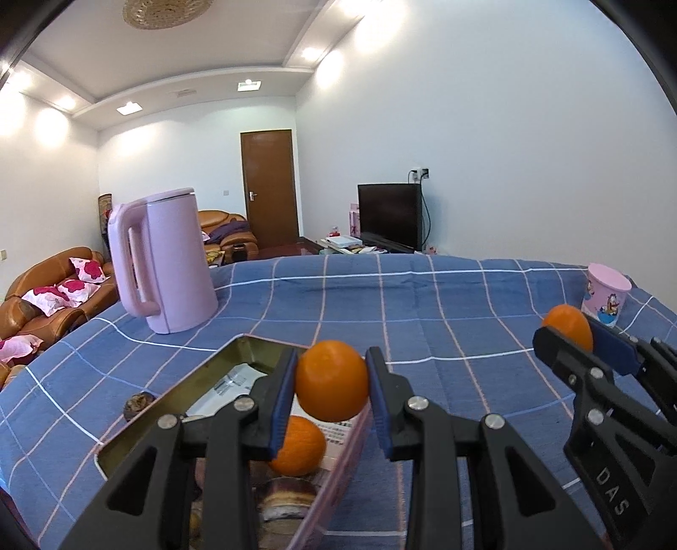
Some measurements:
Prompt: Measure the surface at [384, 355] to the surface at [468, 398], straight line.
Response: about 108 mm

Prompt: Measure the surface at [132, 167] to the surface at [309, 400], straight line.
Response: about 4721 mm

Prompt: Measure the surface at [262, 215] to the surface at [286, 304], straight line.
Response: about 4045 mm

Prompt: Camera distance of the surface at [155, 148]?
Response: about 2998 mm

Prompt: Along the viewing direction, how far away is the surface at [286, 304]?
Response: about 406 mm

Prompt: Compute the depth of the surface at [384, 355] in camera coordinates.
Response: about 281 mm

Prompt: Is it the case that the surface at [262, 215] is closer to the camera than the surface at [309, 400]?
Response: no

